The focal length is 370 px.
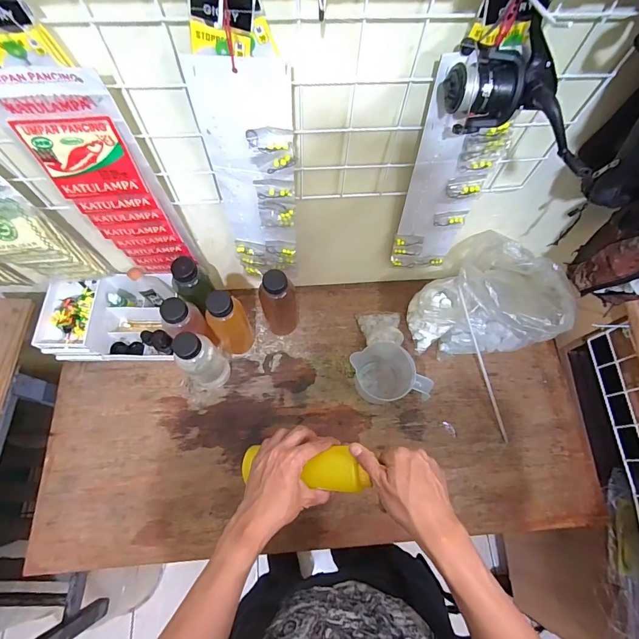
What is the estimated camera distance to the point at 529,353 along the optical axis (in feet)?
2.523

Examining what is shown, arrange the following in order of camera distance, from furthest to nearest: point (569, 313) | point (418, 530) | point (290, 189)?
point (569, 313) > point (290, 189) > point (418, 530)

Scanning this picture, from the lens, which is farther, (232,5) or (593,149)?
(593,149)

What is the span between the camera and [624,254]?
1.592ft

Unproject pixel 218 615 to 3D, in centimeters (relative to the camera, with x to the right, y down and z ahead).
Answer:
(-10.3, 30.0, 37.6)

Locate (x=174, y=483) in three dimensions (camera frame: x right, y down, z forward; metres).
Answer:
(-0.256, 0.290, 0.654)

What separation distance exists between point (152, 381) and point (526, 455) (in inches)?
28.38

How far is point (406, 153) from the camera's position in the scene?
1.587 ft

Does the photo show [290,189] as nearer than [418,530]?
No

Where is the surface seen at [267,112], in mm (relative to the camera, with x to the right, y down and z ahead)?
(-53, -211, 379)

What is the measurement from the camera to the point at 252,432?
0.702m

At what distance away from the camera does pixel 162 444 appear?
0.681 metres

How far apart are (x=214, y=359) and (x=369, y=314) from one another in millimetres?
324

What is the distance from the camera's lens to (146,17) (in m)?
0.321

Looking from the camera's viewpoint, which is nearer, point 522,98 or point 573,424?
point 522,98

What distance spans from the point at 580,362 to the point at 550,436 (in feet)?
0.750

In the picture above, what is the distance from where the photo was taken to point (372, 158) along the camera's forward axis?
1.602ft

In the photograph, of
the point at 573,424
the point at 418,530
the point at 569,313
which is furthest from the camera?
the point at 573,424

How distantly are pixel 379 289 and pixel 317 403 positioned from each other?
288 mm

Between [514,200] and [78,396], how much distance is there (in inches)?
33.32

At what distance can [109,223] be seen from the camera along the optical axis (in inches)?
20.18

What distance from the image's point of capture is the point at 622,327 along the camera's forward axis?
691 mm

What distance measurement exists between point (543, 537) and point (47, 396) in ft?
3.935
